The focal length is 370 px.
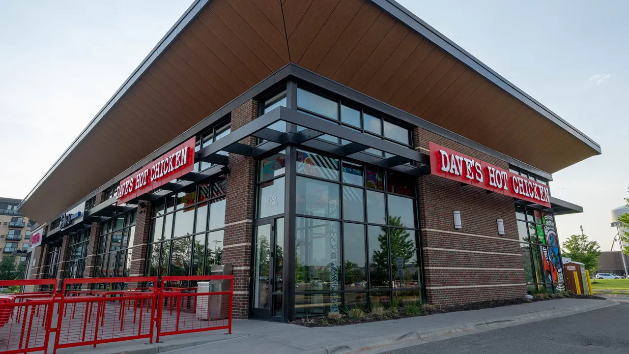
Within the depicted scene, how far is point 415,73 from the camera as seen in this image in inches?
469

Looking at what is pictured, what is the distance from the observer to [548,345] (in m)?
6.71

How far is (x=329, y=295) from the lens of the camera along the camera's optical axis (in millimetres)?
9594

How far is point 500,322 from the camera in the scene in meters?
9.29

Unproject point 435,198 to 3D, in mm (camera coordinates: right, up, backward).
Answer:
(4220, -748, -13039)

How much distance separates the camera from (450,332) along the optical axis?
8.12 metres

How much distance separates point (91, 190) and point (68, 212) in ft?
6.85

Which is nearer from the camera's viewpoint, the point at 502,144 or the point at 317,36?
the point at 317,36

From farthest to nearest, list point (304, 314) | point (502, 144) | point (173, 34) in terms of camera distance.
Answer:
point (502, 144)
point (173, 34)
point (304, 314)

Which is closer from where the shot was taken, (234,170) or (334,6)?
(334,6)

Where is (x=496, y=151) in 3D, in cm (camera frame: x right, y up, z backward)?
(808, 115, -1655)

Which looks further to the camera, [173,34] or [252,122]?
[173,34]

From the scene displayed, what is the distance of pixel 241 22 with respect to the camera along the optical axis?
31.7 feet

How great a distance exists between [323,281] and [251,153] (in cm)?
403

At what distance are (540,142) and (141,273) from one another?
18.6 meters

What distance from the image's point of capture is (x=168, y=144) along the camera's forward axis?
50.4ft

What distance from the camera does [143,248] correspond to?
15.2 m

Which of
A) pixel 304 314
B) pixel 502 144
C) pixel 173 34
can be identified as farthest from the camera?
pixel 502 144

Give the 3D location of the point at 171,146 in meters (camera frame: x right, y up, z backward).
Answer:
(-5.82, 1.23, -15.14)

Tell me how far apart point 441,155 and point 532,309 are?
5714 millimetres

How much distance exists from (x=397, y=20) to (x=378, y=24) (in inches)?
22.7

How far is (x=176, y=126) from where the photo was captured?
1449 centimetres

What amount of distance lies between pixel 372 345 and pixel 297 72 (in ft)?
22.7
